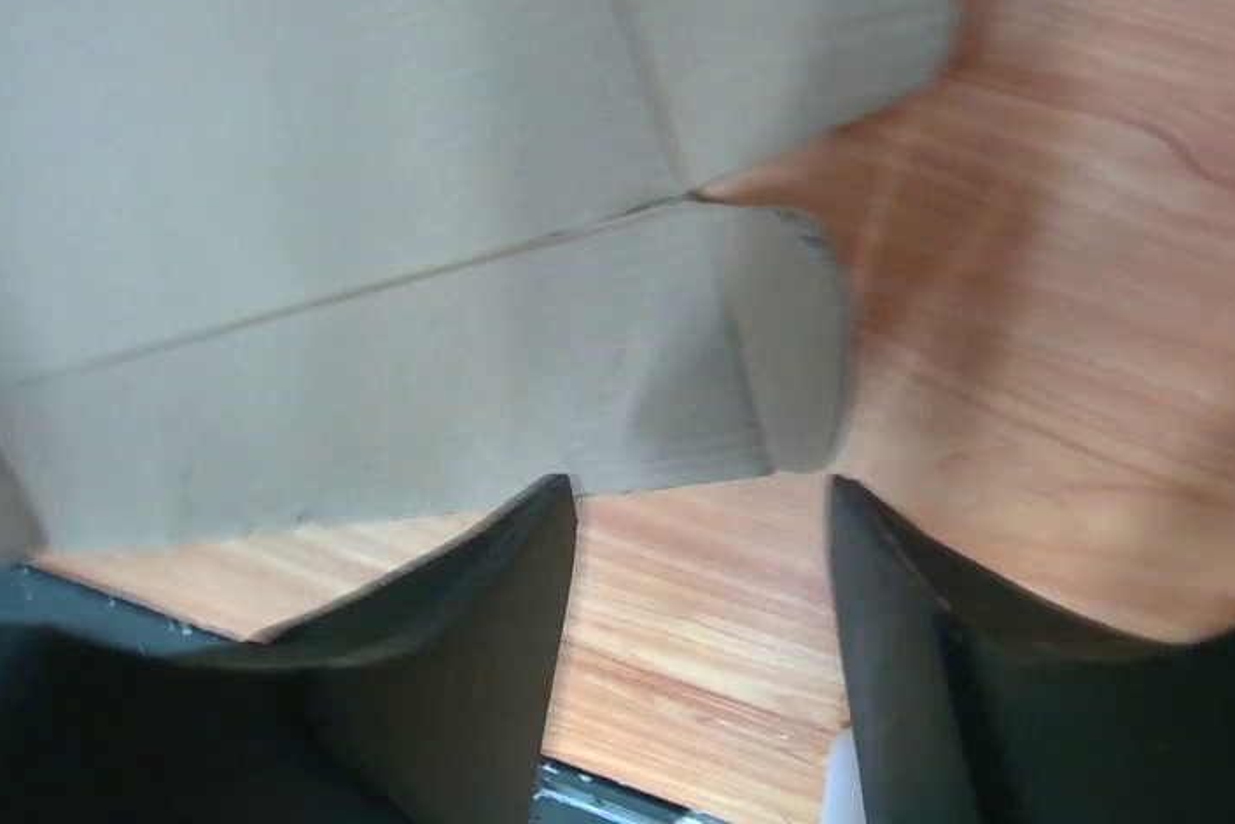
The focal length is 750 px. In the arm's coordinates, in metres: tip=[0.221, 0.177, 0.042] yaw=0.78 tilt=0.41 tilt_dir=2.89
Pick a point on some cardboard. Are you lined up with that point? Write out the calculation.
Cardboard: pixel (320, 317)
Spot straight below the gripper: (707, 410)
Offset right in the image ≈ -0.099 m
Offset up in the image ≈ 0.015 m
Image right, in the arm's axes = (cos(yaw), sin(yaw)) = (cos(0.78), sin(0.78)) = (0.711, 0.703)
Image up, in the arm's axes = (-sin(yaw), cos(yaw)) = (-0.703, 0.711)
Move = offset right · image right + offset up · image up = -0.099 · (0.711, 0.703) + 0.015 · (-0.703, 0.711) = (-0.081, -0.059) m
Goal = tip + move = (0.221, 0.177) + (-0.081, -0.059) = (0.140, 0.118) m
Distance to move = √((-0.081)² + (-0.059)²) = 0.100 m
Lined up (within 0.02 m)? 0.100 ≥ 0.02, so no
